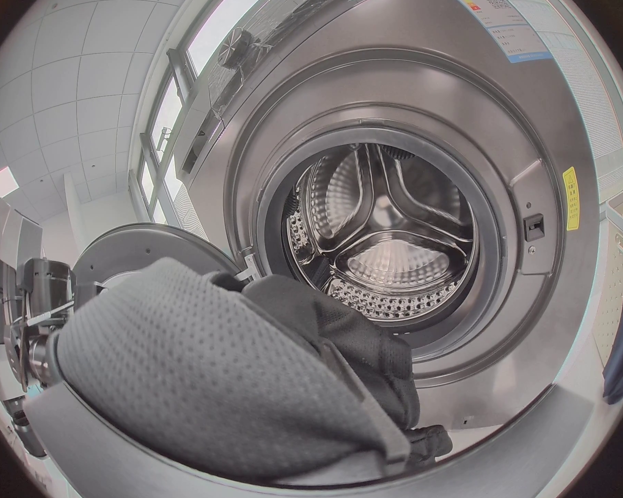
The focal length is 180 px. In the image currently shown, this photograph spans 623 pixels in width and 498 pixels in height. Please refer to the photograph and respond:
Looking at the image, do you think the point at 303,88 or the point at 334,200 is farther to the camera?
the point at 334,200

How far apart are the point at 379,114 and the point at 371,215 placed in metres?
0.331

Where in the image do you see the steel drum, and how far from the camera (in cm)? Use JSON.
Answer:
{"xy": [387, 255], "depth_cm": 48.5}

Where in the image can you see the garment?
(215, 393)

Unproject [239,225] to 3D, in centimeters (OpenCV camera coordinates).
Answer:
(-12.5, -4.1, 29.3)

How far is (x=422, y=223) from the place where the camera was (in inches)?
15.48

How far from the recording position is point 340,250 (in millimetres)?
561

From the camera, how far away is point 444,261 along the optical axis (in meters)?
0.400

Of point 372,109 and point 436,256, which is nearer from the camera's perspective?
point 372,109

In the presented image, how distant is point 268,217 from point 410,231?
1.164 ft

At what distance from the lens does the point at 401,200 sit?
394mm

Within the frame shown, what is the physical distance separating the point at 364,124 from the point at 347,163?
335 millimetres

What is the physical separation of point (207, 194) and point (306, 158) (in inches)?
8.88

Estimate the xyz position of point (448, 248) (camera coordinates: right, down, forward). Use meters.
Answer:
(0.345, 0.000, 0.386)

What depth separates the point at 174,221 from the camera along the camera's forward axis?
2.144 meters

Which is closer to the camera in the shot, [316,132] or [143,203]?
[316,132]

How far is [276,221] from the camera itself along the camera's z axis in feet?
0.919

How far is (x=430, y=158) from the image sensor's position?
0.123 metres

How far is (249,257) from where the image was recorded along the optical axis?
31.4 centimetres
